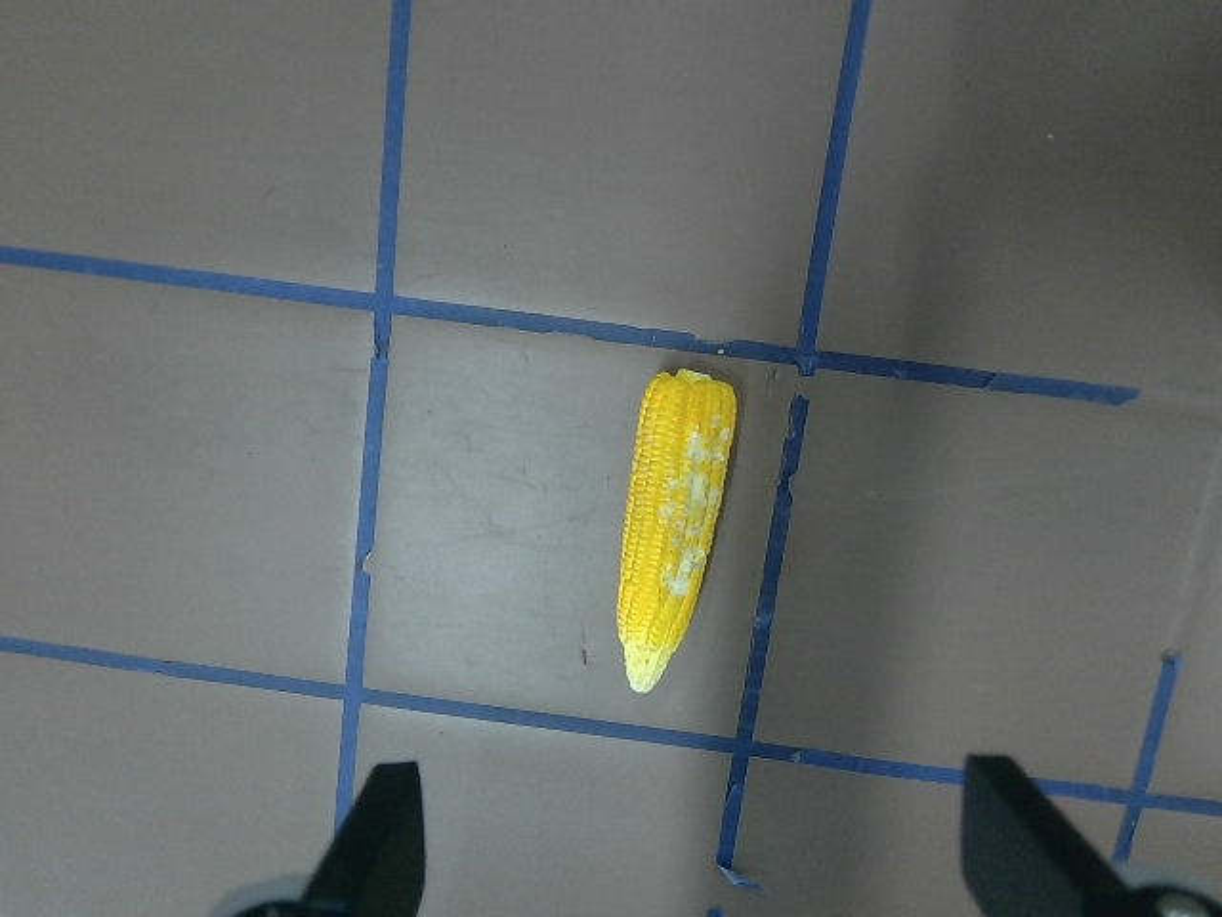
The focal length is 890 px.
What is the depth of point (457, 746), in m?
0.55
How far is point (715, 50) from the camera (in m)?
0.47
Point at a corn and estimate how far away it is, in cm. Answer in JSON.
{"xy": [684, 430], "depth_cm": 45.8}
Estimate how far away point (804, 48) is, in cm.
46.4
